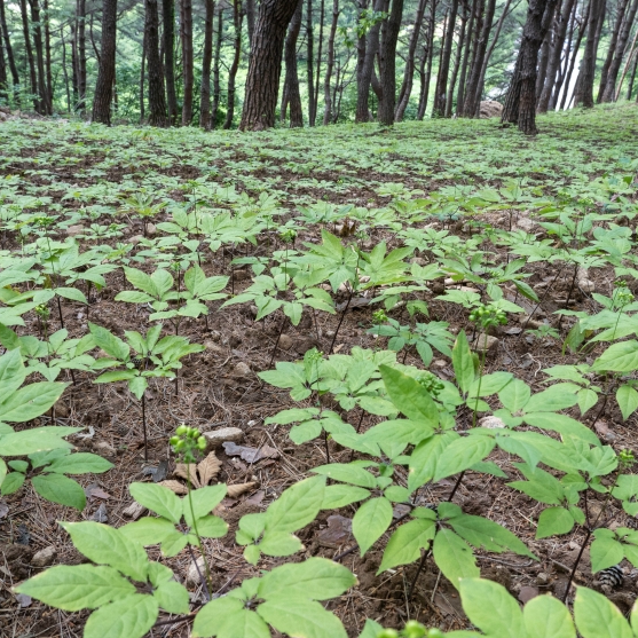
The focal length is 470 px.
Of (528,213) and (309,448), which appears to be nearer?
(309,448)

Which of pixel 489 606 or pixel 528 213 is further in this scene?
pixel 528 213

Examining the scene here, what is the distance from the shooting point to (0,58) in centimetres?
1363

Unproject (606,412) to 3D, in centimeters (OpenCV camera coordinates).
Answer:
(129, 42, 213)

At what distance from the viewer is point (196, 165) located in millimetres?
5865

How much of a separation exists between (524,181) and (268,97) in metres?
6.37

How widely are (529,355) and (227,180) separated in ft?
11.6

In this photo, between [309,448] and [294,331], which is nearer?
[309,448]

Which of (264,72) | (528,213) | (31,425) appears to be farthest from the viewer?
(264,72)

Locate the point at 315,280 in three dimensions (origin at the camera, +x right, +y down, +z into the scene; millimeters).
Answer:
(-17, -181, 2196)

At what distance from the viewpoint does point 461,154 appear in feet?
25.1

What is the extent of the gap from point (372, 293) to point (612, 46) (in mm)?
23577

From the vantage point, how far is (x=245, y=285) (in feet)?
10.3

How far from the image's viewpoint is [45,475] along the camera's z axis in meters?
1.25

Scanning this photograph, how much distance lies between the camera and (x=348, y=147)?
26.3 feet

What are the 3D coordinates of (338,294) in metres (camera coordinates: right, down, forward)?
(0.13, -0.16, 3.14)

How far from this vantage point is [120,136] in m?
8.16

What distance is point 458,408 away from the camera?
2.12 metres

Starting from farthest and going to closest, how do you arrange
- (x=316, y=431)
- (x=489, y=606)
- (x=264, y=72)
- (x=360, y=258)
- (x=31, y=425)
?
(x=264, y=72)
(x=360, y=258)
(x=31, y=425)
(x=316, y=431)
(x=489, y=606)

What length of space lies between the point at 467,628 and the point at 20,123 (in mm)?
11954

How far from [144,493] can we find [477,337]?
1955 mm

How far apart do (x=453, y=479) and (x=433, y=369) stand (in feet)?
2.43

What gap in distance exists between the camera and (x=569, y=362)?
2465 millimetres
